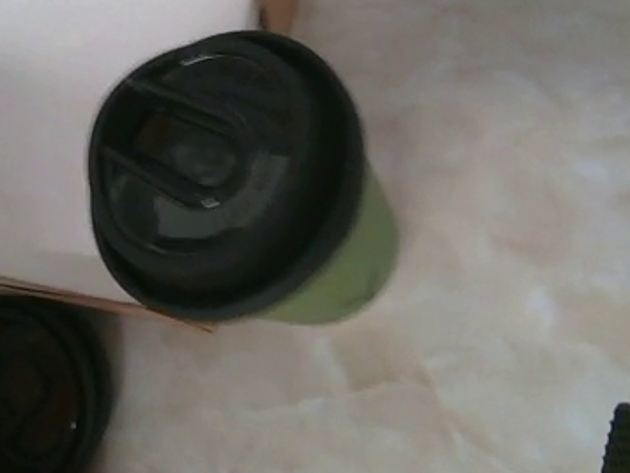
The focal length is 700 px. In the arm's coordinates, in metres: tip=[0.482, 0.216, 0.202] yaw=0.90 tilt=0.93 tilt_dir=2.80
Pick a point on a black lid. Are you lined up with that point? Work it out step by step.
Black lid: at (11, 378)
Going straight down, the gripper lands at: (476, 466)
Offset right in the picture ≈ -0.197 m
Offset up in the picture ≈ 0.039 m
Picture right, in the arm's axes = (cos(yaw), sin(yaw)) = (cos(0.90), sin(0.90)) = (0.622, 0.783)
Picture up, in the arm's axes = (-sin(yaw), cos(yaw)) = (-0.783, 0.622)
Move = offset right × picture right + offset up × picture up = -0.197 × (0.622, 0.783) + 0.039 × (-0.783, 0.622) = (-0.153, -0.130) m
Goal = tip + move = (0.482, 0.216) + (-0.153, -0.130) = (0.329, 0.086) m
Length of the move = √((-0.153)² + (-0.130)²) = 0.201 m
Lined up (within 0.02 m)? 0.201 ≥ 0.02, so no
